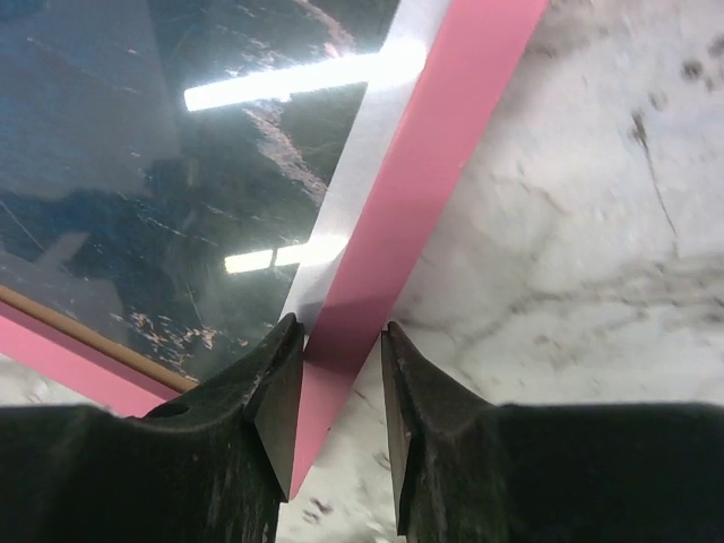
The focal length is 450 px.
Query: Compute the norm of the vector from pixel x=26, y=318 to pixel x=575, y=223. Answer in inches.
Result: 8.3
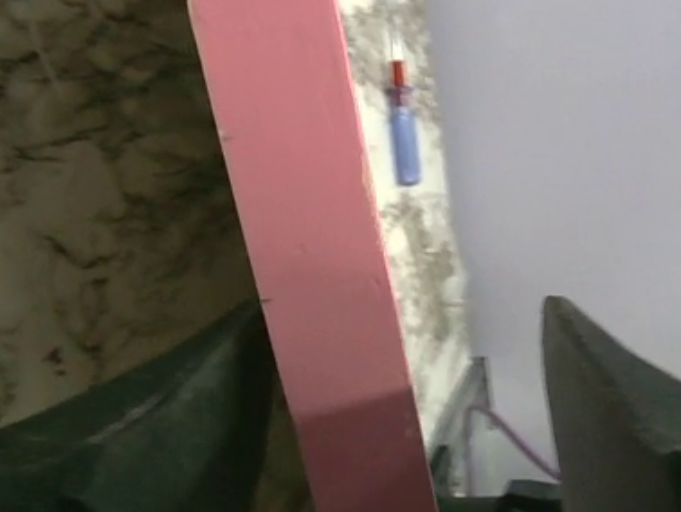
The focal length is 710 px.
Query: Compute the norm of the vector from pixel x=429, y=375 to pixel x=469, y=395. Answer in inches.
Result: 5.7
